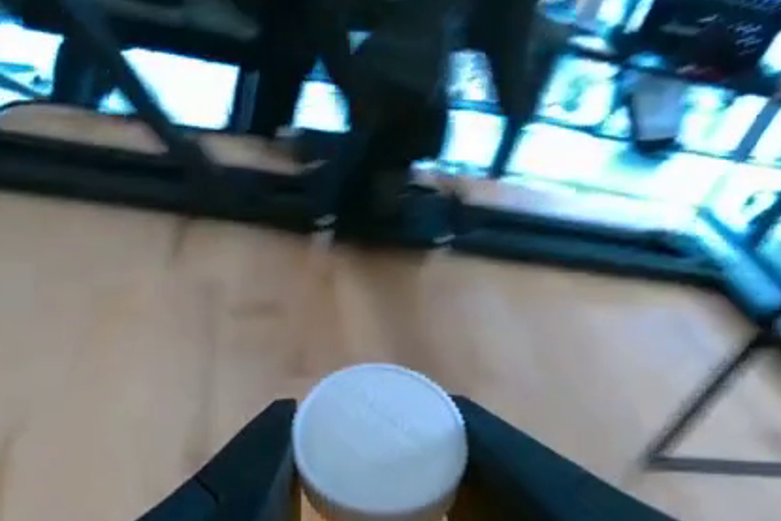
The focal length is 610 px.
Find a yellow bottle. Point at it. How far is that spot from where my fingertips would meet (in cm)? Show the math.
Where the fingertips would meet: pixel (375, 422), depth: about 10.9 cm
Yellow bottle: pixel (377, 424), depth: about 9.1 cm
Ahead = object depth - fingertip depth = 9.1 - 10.9 = -1.8 cm
Right of the fingertips: about -0.2 cm
Down from the fingertips: about -0.3 cm
Straight-line distance = sqrt(ahead^2 + right^2 + down^2) = sqrt((-1.8)^2 + (-0.2)^2 + (-0.3)^2) = 1.8 cm
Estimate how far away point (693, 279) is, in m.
0.609
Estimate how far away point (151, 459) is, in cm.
31.8
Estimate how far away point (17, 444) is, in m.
0.308
